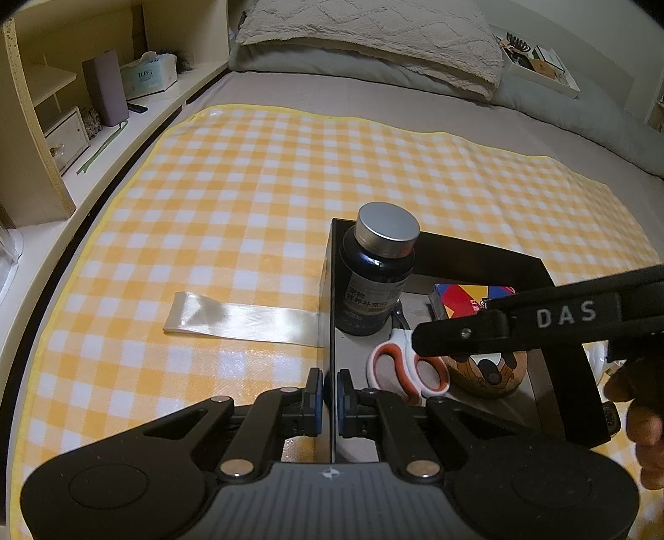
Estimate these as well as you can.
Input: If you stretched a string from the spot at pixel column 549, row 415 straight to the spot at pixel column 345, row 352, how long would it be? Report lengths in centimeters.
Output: I'd say 18.5cm.
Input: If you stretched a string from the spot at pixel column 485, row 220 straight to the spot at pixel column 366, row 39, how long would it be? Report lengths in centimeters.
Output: I'd say 60.2cm.
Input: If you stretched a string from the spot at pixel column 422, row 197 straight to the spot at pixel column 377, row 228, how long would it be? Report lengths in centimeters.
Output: I'd say 24.5cm.
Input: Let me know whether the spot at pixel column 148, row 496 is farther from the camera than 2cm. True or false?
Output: True
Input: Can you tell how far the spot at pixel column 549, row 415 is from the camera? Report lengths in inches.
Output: Approximately 7.7in.
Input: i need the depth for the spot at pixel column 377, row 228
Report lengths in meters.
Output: 0.189m, roughly.
